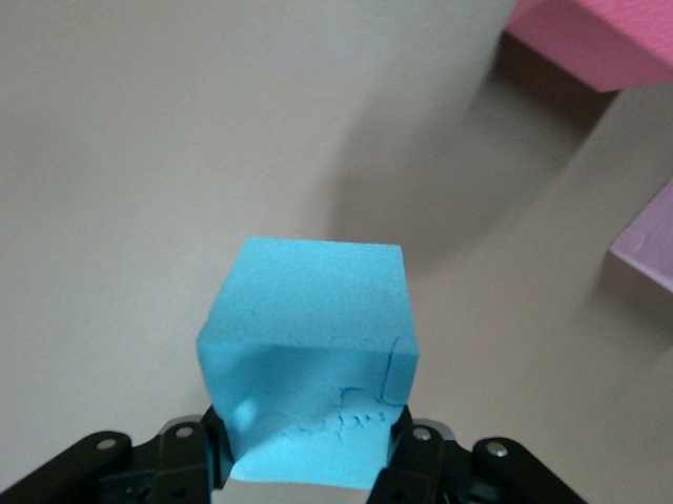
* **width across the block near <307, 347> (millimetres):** 57
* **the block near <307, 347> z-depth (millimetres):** 105
